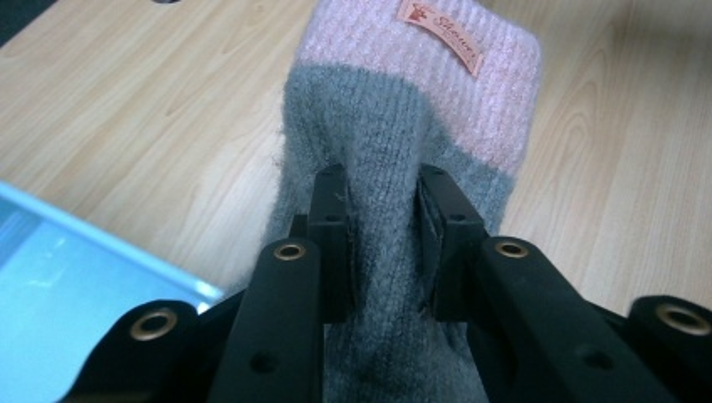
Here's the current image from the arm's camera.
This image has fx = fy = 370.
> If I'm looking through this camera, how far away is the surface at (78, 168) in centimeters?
28.1
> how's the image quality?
a bit soft and grainy
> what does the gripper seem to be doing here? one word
grasping
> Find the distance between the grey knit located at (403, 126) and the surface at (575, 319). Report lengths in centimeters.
6.3
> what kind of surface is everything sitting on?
a light wood-grain tabletop
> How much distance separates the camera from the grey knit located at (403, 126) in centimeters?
10.1
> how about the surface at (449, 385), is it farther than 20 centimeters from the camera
No.
